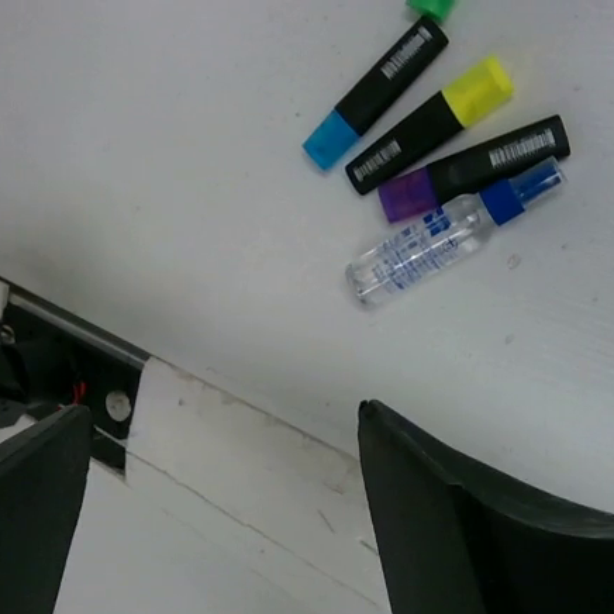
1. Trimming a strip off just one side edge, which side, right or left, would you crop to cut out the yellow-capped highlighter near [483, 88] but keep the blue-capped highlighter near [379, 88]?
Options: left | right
right
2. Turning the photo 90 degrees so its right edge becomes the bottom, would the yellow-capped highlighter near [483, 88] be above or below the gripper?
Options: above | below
below
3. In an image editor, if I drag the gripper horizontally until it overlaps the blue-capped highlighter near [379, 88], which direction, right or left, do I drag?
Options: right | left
right
